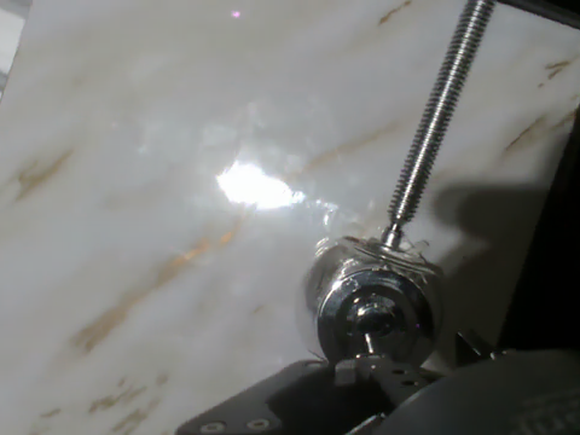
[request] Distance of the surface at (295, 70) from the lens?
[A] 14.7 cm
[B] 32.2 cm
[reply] B
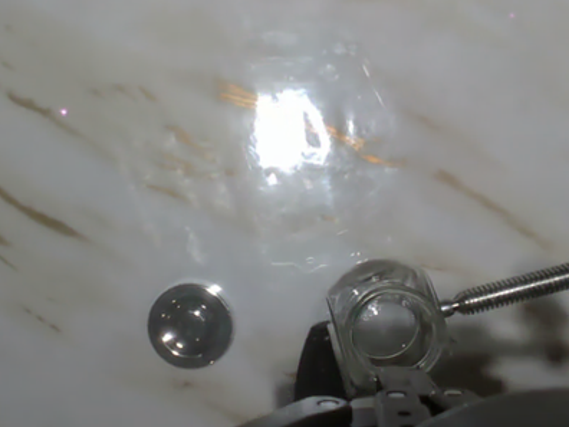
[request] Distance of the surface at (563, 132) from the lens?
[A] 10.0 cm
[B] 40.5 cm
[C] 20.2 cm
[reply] B
